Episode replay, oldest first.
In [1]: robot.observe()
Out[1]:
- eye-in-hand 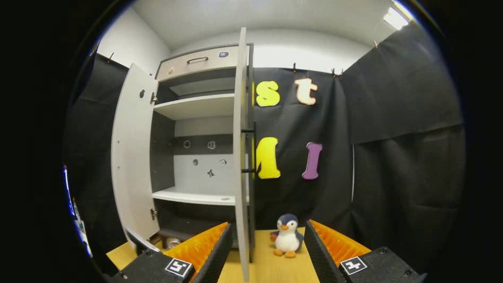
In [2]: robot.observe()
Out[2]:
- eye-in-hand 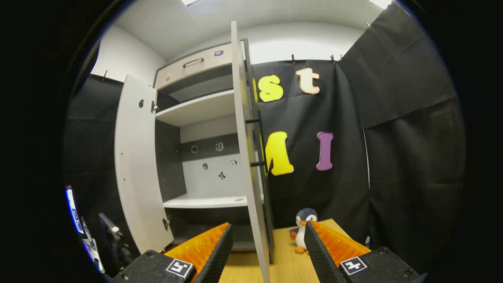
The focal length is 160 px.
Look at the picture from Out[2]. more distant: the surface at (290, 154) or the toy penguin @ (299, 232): The surface at (290, 154).
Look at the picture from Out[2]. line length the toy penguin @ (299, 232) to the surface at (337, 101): 102 cm.
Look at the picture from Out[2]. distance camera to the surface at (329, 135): 99 cm.
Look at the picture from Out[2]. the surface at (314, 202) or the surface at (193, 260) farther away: The surface at (314, 202).
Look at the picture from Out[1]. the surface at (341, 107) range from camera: 109 cm.
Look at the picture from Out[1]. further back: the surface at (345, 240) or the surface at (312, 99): The surface at (312, 99).
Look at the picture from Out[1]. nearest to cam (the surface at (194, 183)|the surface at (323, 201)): The surface at (194, 183).
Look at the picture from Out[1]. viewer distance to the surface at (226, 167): 84 cm.
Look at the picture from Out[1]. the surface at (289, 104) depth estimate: 110 cm.
